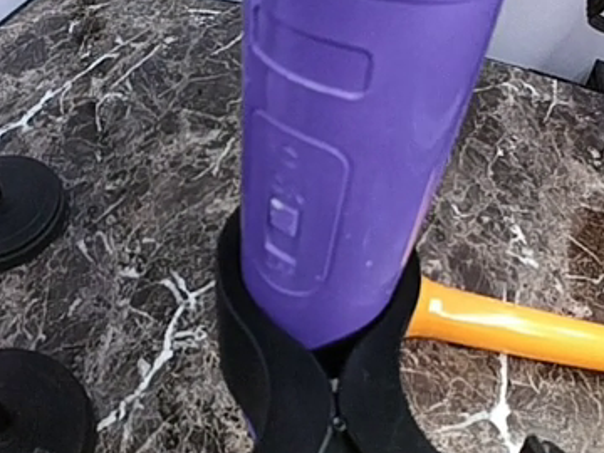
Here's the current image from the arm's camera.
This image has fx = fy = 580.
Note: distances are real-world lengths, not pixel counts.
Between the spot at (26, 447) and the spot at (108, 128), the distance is 0.295m.
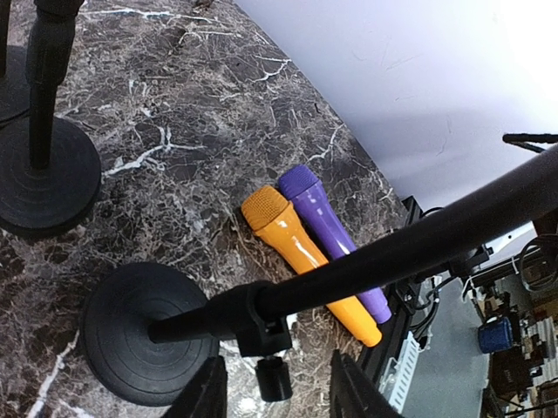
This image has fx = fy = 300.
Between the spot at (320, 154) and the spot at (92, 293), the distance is 0.381m.
